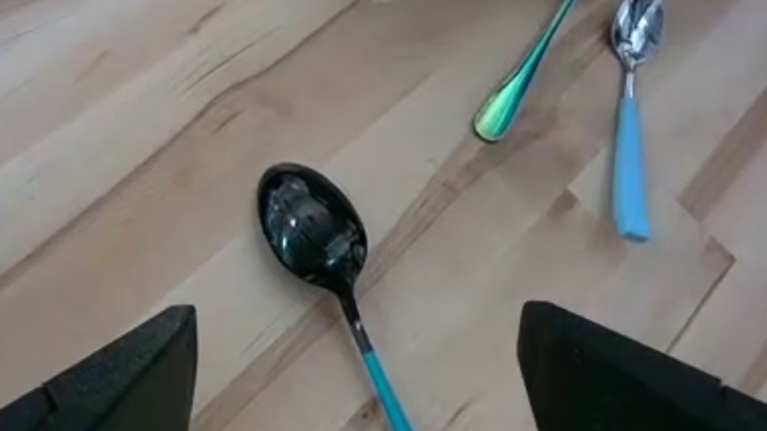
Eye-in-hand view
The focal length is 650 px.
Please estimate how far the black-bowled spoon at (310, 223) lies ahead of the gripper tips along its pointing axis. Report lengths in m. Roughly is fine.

Around 0.16 m forward.

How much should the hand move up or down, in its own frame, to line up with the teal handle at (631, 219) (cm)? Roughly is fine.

The up/down move of the end effector in its own frame that lines it up with the teal handle at (631, 219) is 5 cm down.

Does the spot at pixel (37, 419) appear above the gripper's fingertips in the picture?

No.

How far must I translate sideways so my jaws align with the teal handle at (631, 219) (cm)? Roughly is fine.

It comes to 15 cm to the right.

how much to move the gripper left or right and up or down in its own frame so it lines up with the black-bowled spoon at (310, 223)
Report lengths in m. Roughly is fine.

It's 0.01 m to the left and 0.04 m down.

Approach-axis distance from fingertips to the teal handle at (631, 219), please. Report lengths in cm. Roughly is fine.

About 19 cm along the axis.

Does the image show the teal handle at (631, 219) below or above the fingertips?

The teal handle at (631, 219) appears above the fingertips in the image.

